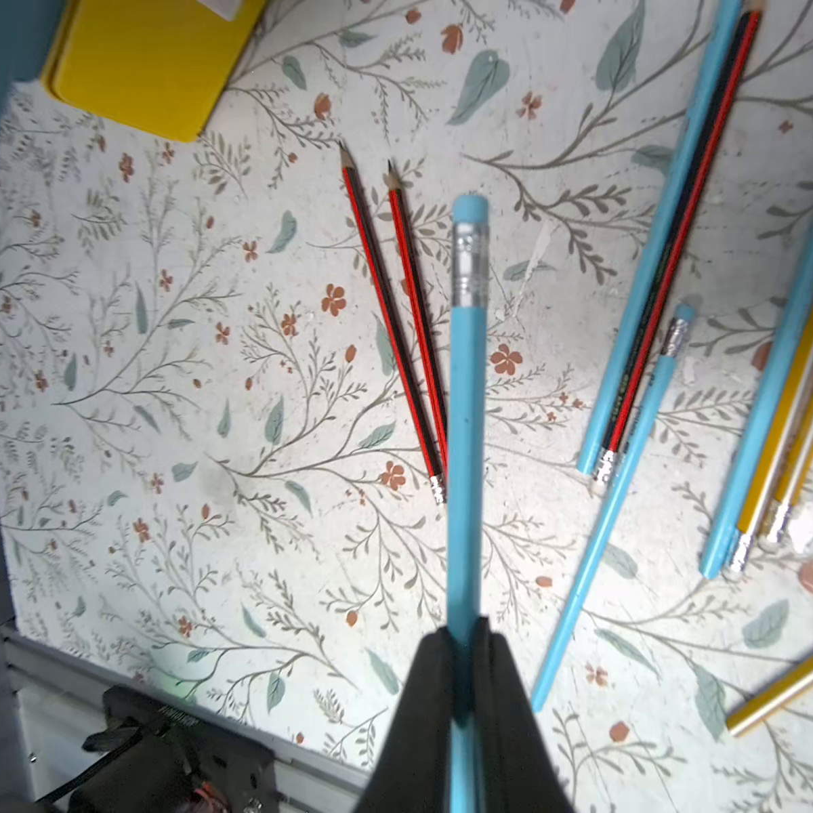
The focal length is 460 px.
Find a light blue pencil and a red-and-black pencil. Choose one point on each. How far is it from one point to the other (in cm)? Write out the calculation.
Light blue pencil: at (612, 370), depth: about 18.8 cm
Red-and-black pencil: at (346, 159), depth: about 23.3 cm
Gap in the image plane: about 16.0 cm
Depth gap = 23.3 - 18.8 = 4.5 cm
Distance = sqrt(gap in the image plane^2 + depth gap^2) = sqrt(16.0^2 + 4.5^2) = 16.6 cm
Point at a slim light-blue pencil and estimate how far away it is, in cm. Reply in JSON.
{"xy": [757, 433], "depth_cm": 17.0}
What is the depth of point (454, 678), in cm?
8.5
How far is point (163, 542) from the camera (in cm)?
34.6
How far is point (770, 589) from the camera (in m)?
0.178
